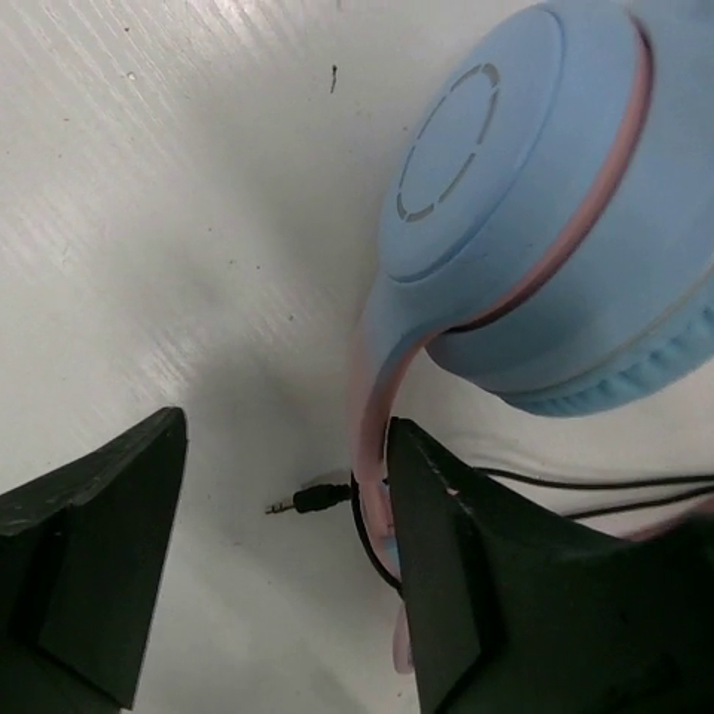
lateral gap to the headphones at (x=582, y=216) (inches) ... 1.9 to the right
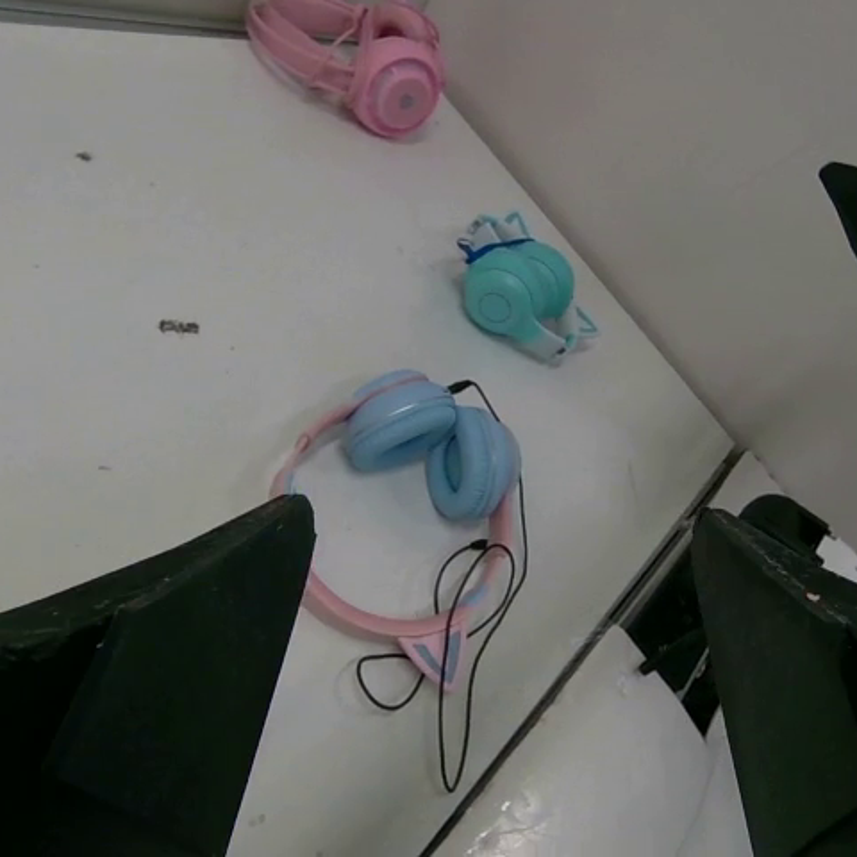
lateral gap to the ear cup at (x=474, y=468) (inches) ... 1.4 to the left
